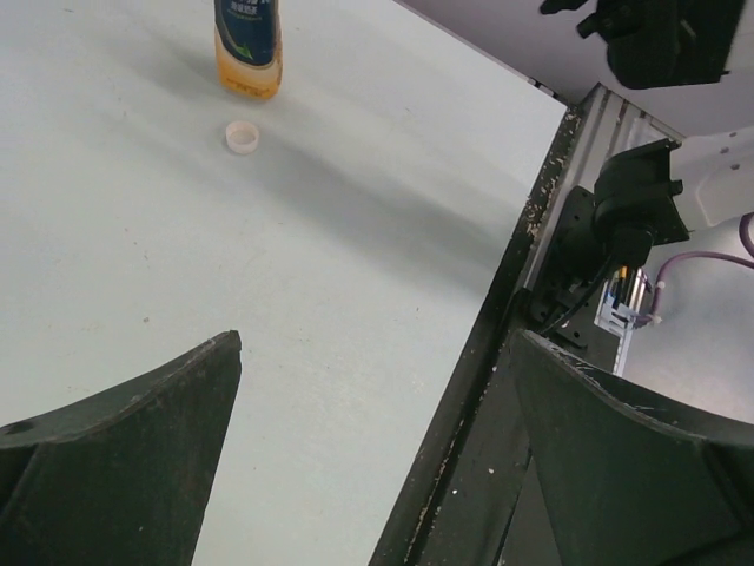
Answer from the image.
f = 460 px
Tell me the gap between the fingertips and the yellow plastic bottle. Tell me briefly.
Roughly 37.0 cm.
